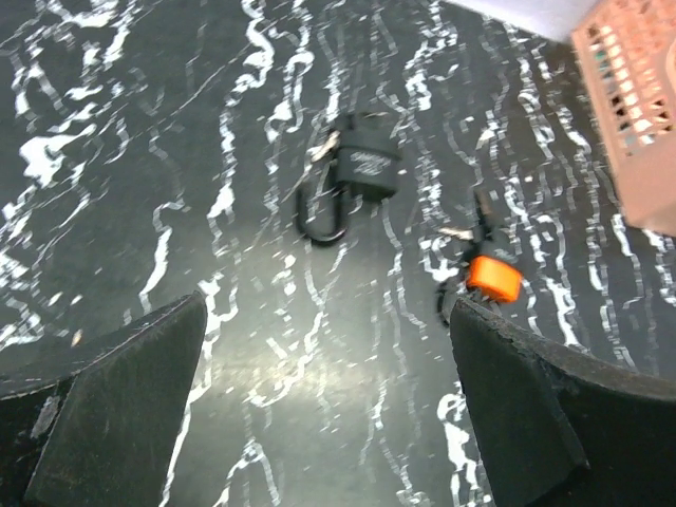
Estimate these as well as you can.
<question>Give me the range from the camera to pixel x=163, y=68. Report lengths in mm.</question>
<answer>Approximately 347 mm</answer>
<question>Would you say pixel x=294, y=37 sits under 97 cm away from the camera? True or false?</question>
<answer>True</answer>
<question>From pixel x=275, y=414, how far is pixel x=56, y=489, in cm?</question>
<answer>Approximately 20.7 cm</answer>
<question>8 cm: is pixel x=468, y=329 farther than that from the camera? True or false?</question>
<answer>True</answer>
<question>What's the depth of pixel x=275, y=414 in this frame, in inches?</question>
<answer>Approximately 10.6 in</answer>
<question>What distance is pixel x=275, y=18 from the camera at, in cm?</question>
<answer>Approximately 41.3 cm</answer>
